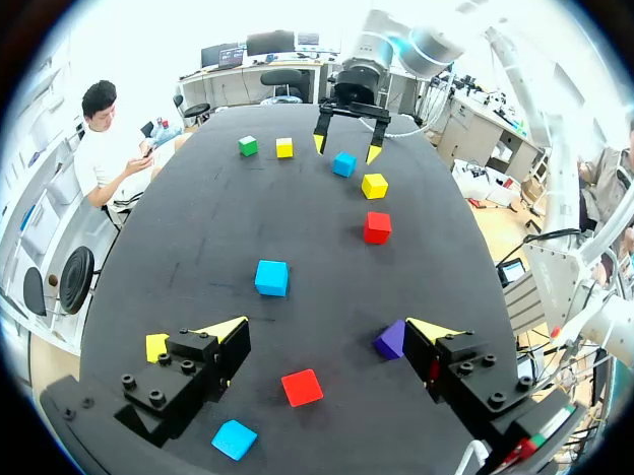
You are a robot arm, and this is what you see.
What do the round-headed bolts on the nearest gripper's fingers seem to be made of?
They seem to be made of dark metal.

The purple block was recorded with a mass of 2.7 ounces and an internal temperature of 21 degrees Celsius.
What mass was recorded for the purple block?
The recorded mass of the purple block was 2.7 ounces.

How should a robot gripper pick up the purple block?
Grip it gently by opposite sides

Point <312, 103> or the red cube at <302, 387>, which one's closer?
the red cube at <302, 387>

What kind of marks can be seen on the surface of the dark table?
Faint dark scuffs

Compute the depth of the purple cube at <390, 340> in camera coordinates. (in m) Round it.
0.18 meters

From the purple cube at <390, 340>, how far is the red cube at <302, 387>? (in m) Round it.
0.09 meters

